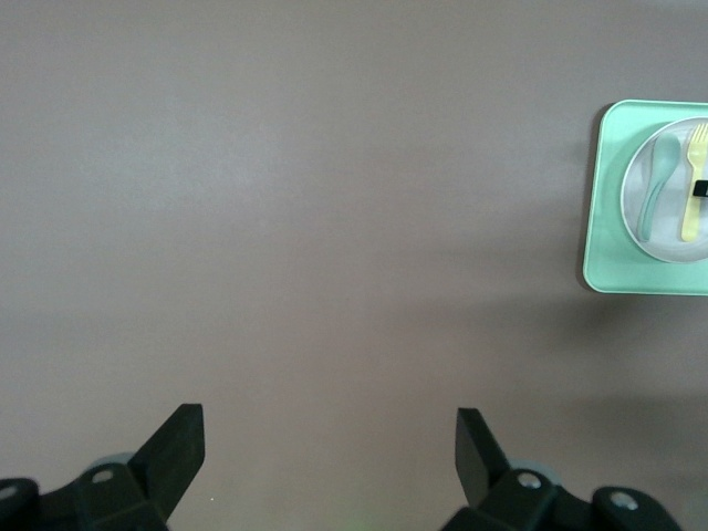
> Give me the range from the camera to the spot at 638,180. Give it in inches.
23.3 in
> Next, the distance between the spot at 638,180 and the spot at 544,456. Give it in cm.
43.2 cm
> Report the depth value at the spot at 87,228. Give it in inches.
23.1 in
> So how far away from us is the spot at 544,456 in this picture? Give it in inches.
26.1 in
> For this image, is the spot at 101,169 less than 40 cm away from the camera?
Nope
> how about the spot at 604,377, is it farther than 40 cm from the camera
Yep
